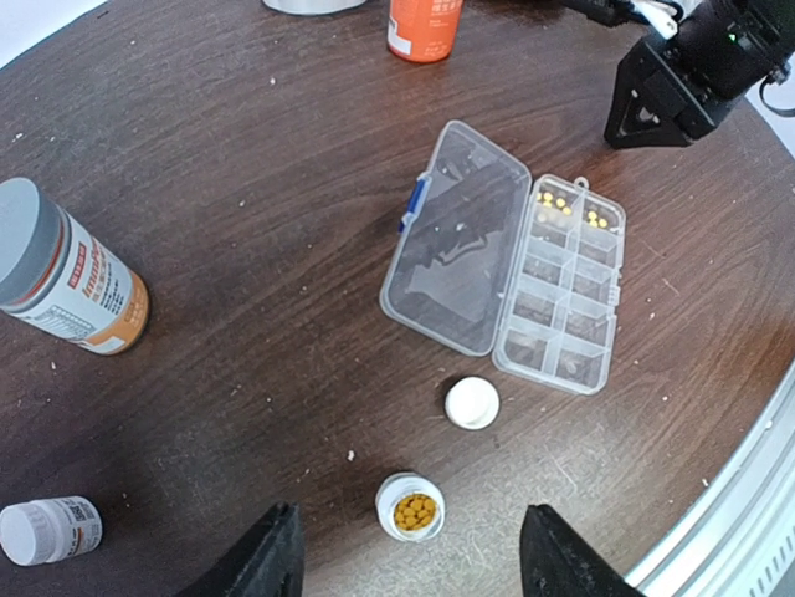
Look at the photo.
(1) Does a forward move of 0.08 metres take the gripper's fingertips past the blue rectangular latch at [417, 195]?
A) No B) Yes
Solution: A
(2) Picture-wise, does getting the orange bottle at [420, 36] to the blue rectangular latch at [417, 195] require moving it down or up?
A) down B) up
Solution: A
(3) Is a 0.35 metres forward movement of the gripper going to undershoot the orange bottle at [420, 36] with the fingertips?
A) No B) Yes
Solution: A
